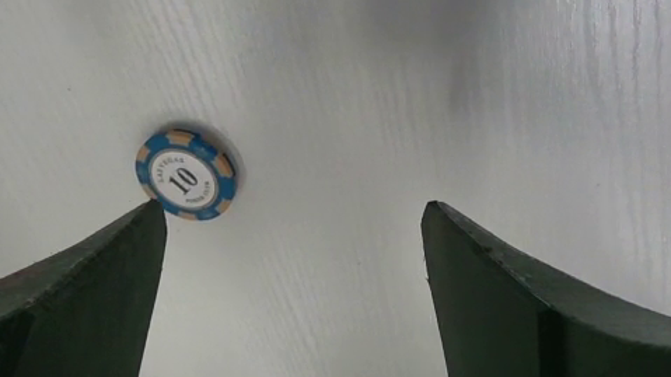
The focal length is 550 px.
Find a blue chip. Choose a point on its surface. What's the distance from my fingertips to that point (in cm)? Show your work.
Where the fingertips would meet: pixel (294, 213), depth ≈ 14.9 cm
Blue chip: pixel (185, 173), depth ≈ 20.5 cm
Ahead = object depth - fingertip depth = 20.5 - 14.9 = 5.6 cm
Right of the fingertips ≈ -4.2 cm
Down from the fingertips ≈ -0.8 cm
Total distance = √(ahead² + right² + down²) = √(5.6² + (-4.2)² + (-0.8)²) = 7.0 cm
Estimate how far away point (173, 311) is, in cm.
26.2
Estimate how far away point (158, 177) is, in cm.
21.0
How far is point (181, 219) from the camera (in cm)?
22.7
